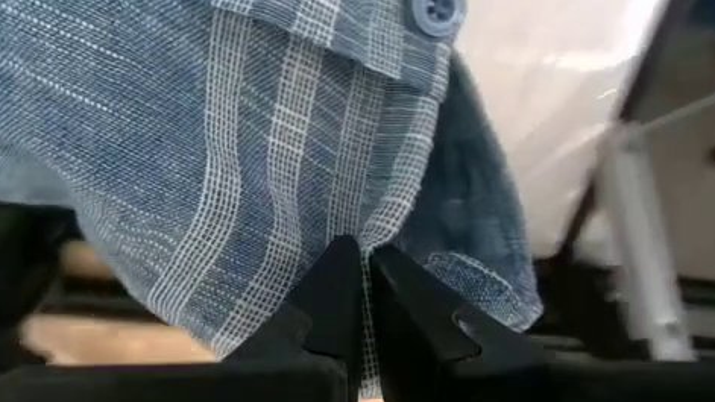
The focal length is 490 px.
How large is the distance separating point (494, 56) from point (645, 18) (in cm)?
10.2

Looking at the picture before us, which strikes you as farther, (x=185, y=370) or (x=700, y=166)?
(x=700, y=166)

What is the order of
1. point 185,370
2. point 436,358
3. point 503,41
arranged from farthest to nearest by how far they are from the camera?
point 503,41, point 436,358, point 185,370

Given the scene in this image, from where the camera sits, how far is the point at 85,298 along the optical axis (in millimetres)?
300

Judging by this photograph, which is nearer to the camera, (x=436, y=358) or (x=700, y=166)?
(x=436, y=358)

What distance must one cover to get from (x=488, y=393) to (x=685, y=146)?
393 millimetres

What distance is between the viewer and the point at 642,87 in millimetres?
337

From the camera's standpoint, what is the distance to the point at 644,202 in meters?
0.330

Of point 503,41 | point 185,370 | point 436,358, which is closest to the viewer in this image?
point 185,370

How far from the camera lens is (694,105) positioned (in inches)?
13.94

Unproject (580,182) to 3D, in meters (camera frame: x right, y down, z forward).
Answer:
(0.157, -0.013, 0.361)

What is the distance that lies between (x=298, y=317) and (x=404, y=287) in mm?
20

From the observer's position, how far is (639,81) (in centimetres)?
33.5

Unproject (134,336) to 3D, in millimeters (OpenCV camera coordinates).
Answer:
(-149, 90, 319)

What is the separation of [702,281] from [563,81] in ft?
0.775

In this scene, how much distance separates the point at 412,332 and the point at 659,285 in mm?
295

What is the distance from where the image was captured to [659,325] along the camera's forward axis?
0.300 metres

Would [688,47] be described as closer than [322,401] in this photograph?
No

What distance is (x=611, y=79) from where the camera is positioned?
33.0 centimetres

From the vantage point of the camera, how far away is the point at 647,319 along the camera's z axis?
305mm

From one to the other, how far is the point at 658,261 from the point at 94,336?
14.18 inches

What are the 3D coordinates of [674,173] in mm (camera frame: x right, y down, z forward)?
(231, -21, 378)

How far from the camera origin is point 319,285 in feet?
0.266
